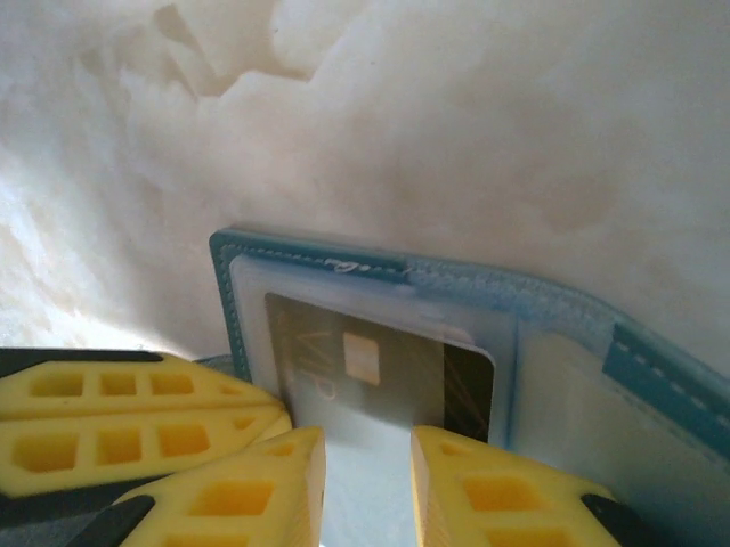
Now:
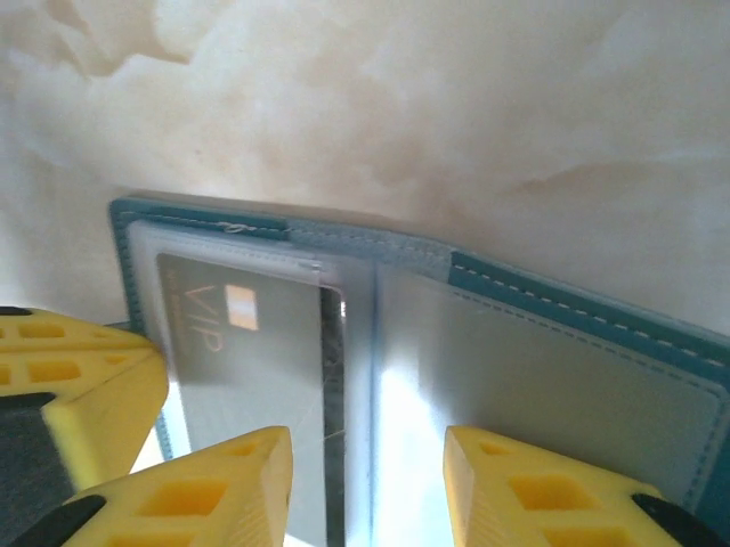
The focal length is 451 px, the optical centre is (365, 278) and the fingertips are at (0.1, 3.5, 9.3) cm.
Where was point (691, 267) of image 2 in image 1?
out of view
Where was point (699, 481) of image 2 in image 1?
out of view
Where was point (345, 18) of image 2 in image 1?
[520, 19]
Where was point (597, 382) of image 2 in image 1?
out of view
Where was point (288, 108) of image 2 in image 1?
[431, 132]
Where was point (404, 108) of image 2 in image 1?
[597, 134]
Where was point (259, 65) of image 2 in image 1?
[396, 80]
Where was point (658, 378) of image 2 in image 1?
out of view
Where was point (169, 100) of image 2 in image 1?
[284, 123]
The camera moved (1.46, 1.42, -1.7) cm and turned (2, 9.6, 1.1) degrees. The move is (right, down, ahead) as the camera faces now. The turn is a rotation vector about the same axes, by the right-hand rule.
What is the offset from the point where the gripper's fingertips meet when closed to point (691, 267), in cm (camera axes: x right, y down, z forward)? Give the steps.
Same point in image 1: out of view, so can't triangulate
Depth ≈ 8.0 cm
Right of the camera = (x - centre x) * depth / focal length = (691 - 365) * 8.0 / 451 = 5.8 cm
Down from the camera = (y - centre y) * depth / focal length = (267 - 278) * 8.0 / 451 = -0.2 cm
Offset = (right, down, depth) - fingertips = (5.8, -0.2, 8.0) - (0.1, 3.5, 9.3) = (5.7, -3.7, -1.3) cm
If I closed now, would that point be between the fingertips? no
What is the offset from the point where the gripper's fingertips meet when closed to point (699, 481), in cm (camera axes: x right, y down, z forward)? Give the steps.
Same point in image 1: out of view, so can't triangulate
Depth ≈ 7.5 cm
Right of the camera = (x - centre x) * depth / focal length = (699 - 365) * 7.5 / 451 = 5.6 cm
Down from the camera = (y - centre y) * depth / focal length = (481 - 278) * 7.5 / 451 = 3.4 cm
Offset = (right, down, depth) - fingertips = (5.6, 3.4, 7.5) - (0.1, 3.5, 9.3) = (5.5, -0.1, -1.8) cm
If I closed now, would that point be between the fingertips? no
